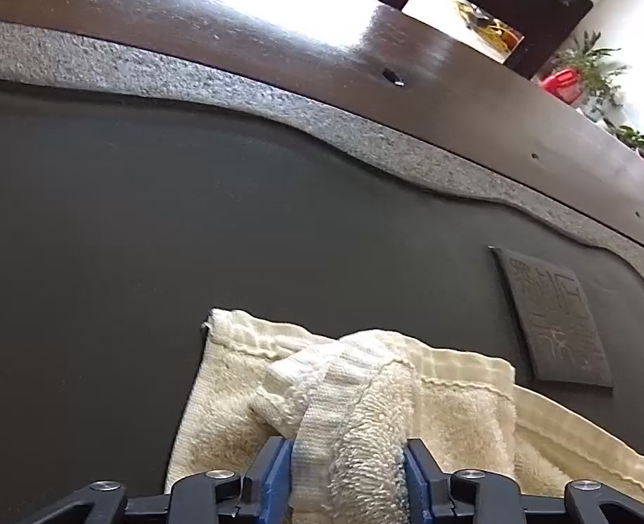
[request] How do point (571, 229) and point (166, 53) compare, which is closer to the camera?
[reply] Point (166, 53) is in front.
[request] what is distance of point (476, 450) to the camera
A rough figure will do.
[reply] It's about 16 centimeters away.
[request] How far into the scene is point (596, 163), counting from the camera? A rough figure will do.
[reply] 53 centimeters from the camera.
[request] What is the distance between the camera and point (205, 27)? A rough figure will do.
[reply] 32 centimeters, roughly.
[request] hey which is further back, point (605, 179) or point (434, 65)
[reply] Point (605, 179) sits farther back.
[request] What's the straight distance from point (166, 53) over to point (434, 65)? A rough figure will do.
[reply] About 26 centimeters apart.
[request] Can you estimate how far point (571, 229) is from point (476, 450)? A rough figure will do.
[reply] Approximately 30 centimeters.
